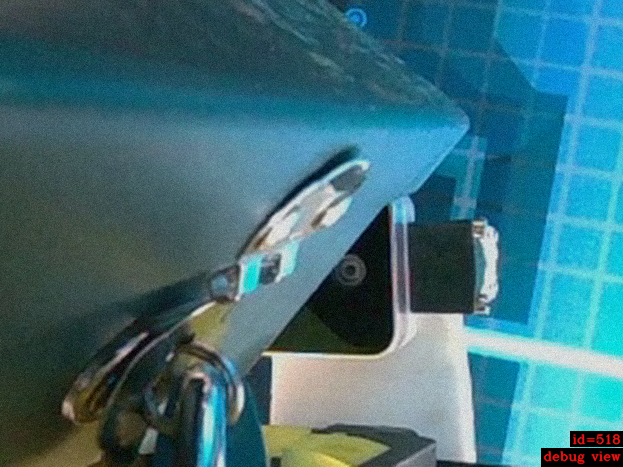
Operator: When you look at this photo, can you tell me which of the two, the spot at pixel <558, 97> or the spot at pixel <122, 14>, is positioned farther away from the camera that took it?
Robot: The spot at pixel <558, 97>.
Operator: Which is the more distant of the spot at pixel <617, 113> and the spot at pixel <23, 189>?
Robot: The spot at pixel <617, 113>.
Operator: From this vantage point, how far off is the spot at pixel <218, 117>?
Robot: 77 mm.
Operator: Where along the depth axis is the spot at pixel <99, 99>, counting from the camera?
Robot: 61 mm.
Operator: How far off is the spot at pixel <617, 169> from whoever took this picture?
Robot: 660 mm.
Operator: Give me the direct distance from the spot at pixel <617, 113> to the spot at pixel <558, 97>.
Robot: 43 mm.
